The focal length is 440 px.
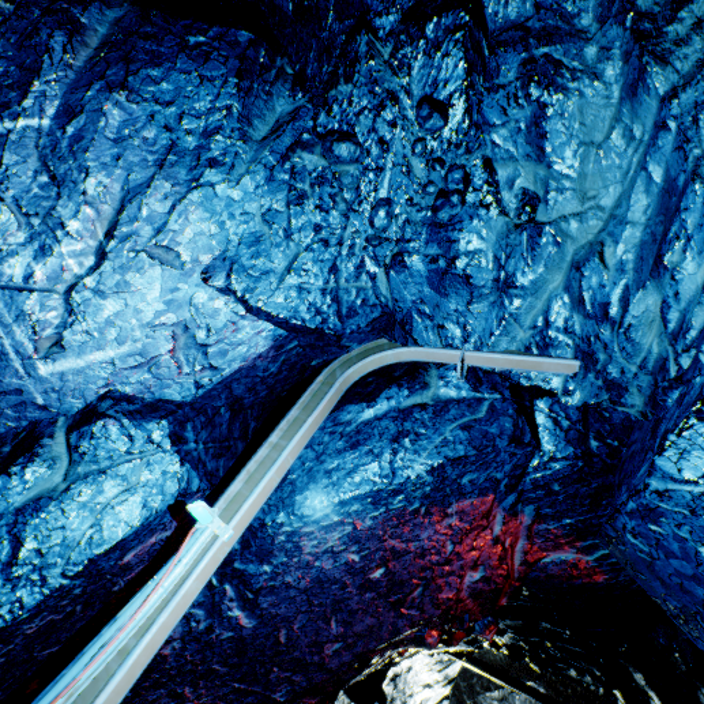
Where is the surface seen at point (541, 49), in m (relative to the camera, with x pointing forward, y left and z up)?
(2.26, -0.98, 1.56)

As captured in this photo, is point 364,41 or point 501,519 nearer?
point 364,41

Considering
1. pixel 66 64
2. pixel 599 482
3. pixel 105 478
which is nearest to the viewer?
pixel 66 64

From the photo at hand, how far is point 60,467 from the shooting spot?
257cm

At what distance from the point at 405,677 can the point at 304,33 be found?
11796 mm

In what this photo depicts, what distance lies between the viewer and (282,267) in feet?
9.70

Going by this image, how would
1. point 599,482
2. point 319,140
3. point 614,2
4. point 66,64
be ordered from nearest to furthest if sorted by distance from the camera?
1. point 614,2
2. point 66,64
3. point 319,140
4. point 599,482

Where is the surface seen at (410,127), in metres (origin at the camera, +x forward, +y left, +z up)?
(2.61, -0.35, 1.33)

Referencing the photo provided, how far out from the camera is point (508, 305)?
2.86 m

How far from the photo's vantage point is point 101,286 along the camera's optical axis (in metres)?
2.62

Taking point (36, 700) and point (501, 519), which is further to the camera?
point (501, 519)

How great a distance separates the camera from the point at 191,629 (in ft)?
9.72

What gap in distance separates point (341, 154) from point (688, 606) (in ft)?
10.1

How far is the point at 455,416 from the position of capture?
3.03 m

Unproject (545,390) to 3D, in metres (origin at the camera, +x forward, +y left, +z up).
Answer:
(3.22, -1.46, -0.29)

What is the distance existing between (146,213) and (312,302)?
1.12 meters

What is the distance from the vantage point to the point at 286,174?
9.28 ft

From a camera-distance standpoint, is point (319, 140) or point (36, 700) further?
point (319, 140)

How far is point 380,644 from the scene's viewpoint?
323 centimetres

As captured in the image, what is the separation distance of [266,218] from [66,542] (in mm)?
2215

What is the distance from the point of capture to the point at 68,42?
226cm

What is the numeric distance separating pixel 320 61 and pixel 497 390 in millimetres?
2433

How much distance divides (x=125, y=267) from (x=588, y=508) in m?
3.51
